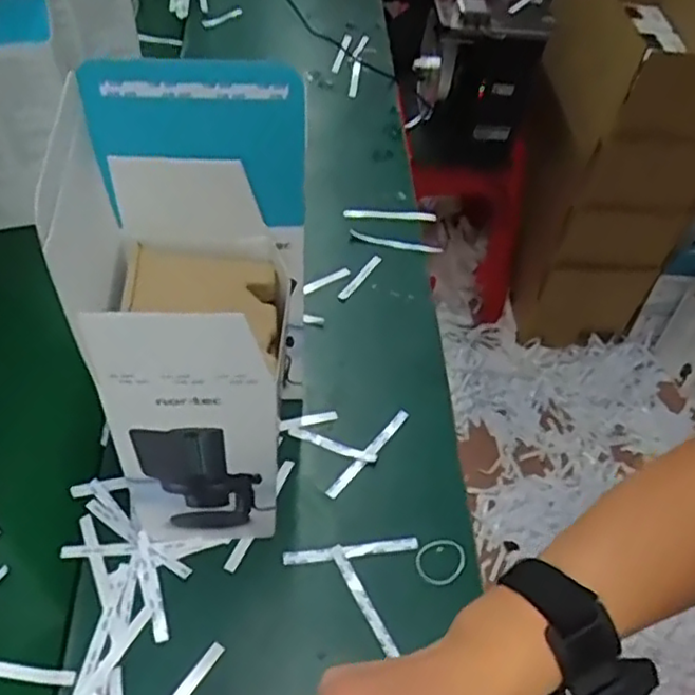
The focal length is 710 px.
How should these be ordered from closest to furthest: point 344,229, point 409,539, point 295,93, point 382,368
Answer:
point 295,93 → point 409,539 → point 382,368 → point 344,229

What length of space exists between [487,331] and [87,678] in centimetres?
131.6

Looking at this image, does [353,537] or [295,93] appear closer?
[295,93]

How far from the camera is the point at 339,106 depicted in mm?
1101

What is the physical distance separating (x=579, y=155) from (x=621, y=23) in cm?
26.6

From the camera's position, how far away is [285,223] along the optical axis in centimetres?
54.9

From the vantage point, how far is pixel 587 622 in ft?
1.138

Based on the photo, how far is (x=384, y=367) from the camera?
771 millimetres

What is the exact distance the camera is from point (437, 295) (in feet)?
6.146

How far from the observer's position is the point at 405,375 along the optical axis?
0.762m

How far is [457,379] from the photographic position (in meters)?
1.633

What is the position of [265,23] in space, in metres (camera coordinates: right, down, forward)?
(-0.133, -0.526, 1.146)

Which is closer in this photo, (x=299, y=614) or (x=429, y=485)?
(x=299, y=614)

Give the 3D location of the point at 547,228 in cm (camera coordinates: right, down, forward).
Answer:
(41.7, -24.8, 147.2)

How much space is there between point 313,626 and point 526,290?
1.201 meters

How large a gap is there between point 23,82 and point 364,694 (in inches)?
27.63

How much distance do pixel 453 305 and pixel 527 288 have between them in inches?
7.67

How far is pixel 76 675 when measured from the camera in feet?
1.812

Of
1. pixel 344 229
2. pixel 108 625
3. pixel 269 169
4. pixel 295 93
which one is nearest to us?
pixel 295 93

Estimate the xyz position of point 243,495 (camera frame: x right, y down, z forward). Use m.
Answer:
(-0.084, 0.120, 0.572)

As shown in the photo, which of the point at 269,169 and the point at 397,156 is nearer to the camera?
the point at 269,169

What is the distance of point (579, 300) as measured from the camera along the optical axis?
161.5 cm

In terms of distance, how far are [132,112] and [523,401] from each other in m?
1.284
